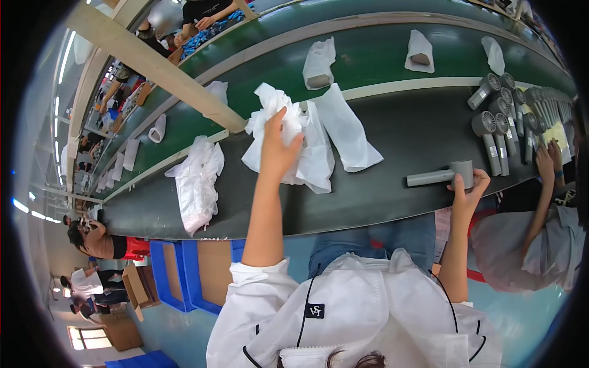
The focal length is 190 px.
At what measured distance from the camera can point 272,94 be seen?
0.382m

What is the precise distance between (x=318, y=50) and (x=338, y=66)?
0.246 ft

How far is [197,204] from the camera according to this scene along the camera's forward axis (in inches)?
17.66

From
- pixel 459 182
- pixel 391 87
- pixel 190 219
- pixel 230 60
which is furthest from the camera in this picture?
pixel 230 60

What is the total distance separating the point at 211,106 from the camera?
1.269 feet

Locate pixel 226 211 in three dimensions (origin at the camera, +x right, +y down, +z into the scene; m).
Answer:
(-0.222, 0.083, 0.512)

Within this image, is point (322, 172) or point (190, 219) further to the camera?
point (190, 219)

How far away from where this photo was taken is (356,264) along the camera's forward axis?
1.288ft

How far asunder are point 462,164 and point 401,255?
261mm

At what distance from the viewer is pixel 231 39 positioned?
3.162 ft

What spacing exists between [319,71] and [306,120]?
0.467 feet

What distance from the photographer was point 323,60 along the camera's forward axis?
16.71 inches

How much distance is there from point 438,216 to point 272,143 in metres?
1.006

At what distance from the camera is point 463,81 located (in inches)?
12.76

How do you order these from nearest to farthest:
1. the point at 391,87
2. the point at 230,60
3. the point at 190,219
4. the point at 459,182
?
the point at 459,182, the point at 391,87, the point at 190,219, the point at 230,60

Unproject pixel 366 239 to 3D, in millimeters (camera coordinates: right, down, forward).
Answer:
(206, 185, 577)

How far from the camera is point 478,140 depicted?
322 mm

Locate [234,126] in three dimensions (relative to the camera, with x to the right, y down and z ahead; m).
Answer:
(-0.189, -0.154, 0.475)

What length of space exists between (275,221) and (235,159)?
0.250 meters

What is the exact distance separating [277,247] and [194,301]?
3.690 ft

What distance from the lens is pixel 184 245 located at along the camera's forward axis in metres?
1.028

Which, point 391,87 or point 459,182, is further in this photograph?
point 391,87
